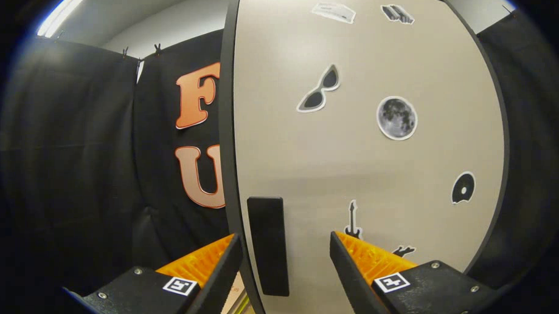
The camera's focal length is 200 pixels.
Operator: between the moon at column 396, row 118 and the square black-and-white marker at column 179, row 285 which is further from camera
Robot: The moon.
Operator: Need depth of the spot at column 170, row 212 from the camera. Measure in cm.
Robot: ~77.5 centimetres.
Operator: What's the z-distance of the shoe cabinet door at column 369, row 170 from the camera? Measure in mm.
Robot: ~168 millimetres.
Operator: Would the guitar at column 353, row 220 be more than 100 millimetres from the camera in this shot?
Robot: Yes.
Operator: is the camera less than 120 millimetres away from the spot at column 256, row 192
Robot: No.
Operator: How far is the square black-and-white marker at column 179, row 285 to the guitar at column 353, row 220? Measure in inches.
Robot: ~6.3 inches.
